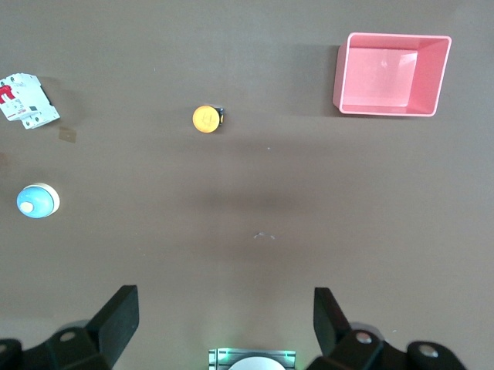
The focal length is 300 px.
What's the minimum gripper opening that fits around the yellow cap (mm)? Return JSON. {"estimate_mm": 40}
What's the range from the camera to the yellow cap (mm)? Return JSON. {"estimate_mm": 435}
